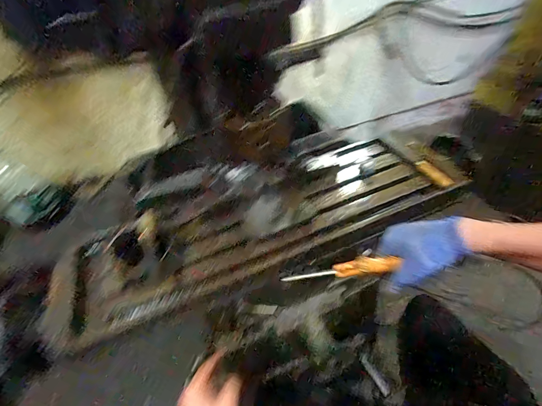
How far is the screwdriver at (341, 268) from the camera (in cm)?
42.2
